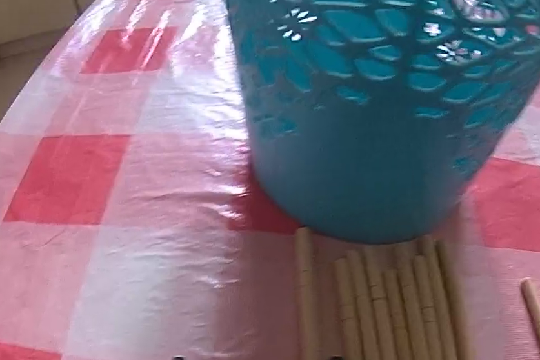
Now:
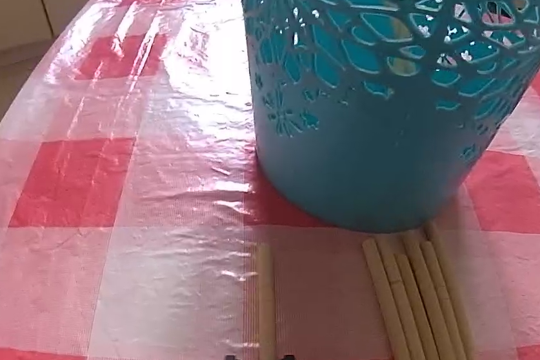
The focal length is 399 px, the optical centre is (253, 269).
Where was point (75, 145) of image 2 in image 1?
[73, 140]
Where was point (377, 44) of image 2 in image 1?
[345, 44]
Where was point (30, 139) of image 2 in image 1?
[31, 133]
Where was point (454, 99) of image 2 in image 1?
[438, 106]
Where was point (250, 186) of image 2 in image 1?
[239, 189]
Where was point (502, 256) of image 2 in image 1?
[505, 276]
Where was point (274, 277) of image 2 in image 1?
[251, 286]
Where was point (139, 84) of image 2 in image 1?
[142, 79]
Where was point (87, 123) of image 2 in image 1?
[87, 118]
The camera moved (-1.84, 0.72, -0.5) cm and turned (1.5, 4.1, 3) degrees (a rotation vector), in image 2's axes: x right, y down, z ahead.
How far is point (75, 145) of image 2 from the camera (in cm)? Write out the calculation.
In image 1: (73, 140)
Lens distortion: too large to triangulate
Depth by eye ≈ 18.5 cm
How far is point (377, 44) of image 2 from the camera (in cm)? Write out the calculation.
In image 1: (345, 44)
Lens distortion: too large to triangulate
Depth by eye ≈ 8.6 cm
